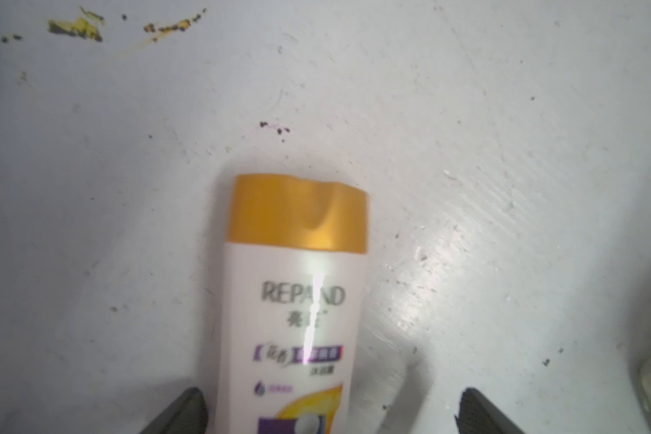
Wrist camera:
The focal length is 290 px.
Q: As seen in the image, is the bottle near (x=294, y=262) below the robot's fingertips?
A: no
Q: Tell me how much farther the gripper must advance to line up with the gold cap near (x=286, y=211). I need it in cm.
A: 0.8 cm
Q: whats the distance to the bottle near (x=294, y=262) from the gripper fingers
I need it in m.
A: 0.046 m
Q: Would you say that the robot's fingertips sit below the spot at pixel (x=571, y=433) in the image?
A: no
